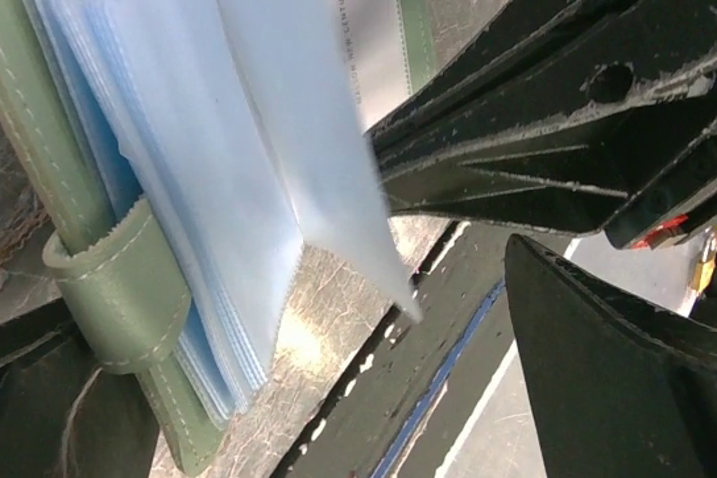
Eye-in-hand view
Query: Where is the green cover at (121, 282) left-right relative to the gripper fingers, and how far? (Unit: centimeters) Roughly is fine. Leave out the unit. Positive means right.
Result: -3
